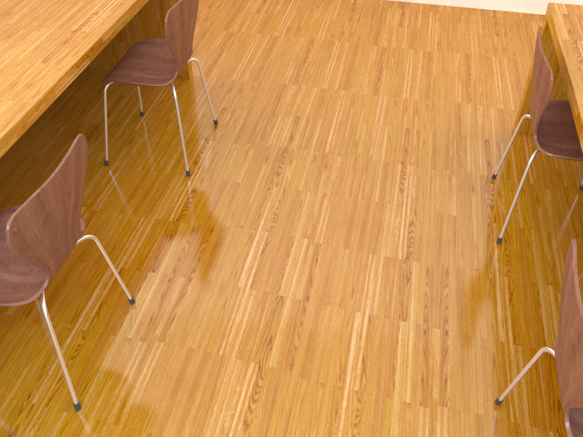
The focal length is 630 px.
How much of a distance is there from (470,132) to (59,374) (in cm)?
203

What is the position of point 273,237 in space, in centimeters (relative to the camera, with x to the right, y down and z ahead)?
(-7, 7, 235)

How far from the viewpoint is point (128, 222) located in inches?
95.1

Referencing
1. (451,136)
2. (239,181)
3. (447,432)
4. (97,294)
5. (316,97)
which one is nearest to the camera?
(447,432)

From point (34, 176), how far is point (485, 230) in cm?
184

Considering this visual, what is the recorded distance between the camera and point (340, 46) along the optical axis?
357 cm

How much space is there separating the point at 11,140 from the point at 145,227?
0.68 m

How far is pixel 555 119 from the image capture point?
230 centimetres

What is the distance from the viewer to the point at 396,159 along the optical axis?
2.74 m

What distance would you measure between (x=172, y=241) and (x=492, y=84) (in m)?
1.92

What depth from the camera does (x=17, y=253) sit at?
143cm

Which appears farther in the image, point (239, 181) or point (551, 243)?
point (239, 181)

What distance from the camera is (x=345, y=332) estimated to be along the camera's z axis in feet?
6.61

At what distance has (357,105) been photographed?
3.08 metres

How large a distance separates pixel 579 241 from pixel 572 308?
4.05 feet

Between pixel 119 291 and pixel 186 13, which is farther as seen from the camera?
pixel 186 13

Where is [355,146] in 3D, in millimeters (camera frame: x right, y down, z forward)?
(287, -324, 2815)

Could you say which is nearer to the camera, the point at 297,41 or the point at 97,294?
the point at 97,294

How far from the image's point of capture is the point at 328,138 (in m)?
2.86

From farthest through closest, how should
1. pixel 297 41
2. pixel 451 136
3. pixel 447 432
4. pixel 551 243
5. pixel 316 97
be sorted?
pixel 297 41 → pixel 316 97 → pixel 451 136 → pixel 551 243 → pixel 447 432

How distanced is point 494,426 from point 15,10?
2227mm

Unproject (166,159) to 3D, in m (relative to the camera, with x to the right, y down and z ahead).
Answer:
(-0.54, -0.26, 2.73)

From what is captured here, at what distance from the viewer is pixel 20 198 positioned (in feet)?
8.27
